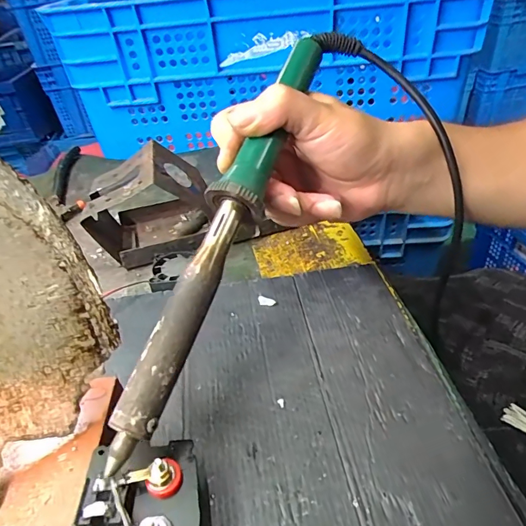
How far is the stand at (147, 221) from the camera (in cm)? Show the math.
Edges: (99, 245), (201, 175)
Actual span parallel to the image plane ≈ 10.5 cm
Apparent span = √((201 - 99)² + (245 - 175)²) = 124 px
Focal length ≈ 420 px
Depth = focal length × actual span / apparent span = 420 × 10.5 / 124 = 35.6 cm
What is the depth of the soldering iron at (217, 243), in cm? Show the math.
Edges: (338, 32), (101, 480)
Actual span parallel to the image plane ≈ 26.9 cm
Apparent span = √((338 - 101)² + (480 - 32)²) = 507 px
Depth = focal length × actual span / apparent span = 420 × 26.9 / 507 = 22.3 cm
